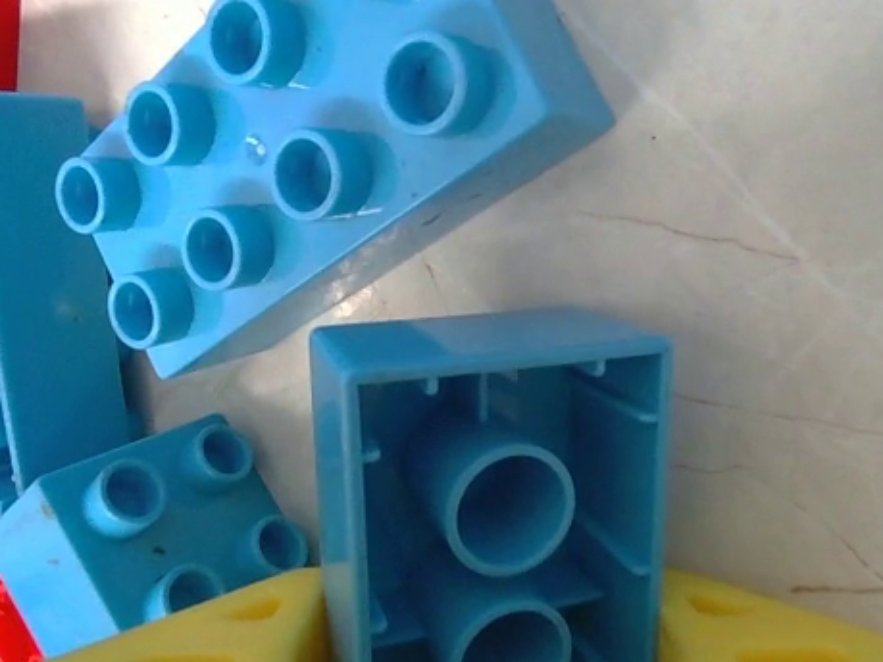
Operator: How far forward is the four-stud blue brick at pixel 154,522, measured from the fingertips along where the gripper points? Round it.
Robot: Roughly 0.01 meters.
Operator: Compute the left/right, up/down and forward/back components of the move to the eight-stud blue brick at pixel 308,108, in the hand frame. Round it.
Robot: 0.02 meters to the left, 0.06 meters up, 0.01 meters forward.
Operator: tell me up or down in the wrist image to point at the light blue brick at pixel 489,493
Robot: Up.
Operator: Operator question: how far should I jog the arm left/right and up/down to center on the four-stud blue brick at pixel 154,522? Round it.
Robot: 0.04 meters to the left, 0.01 meters up.
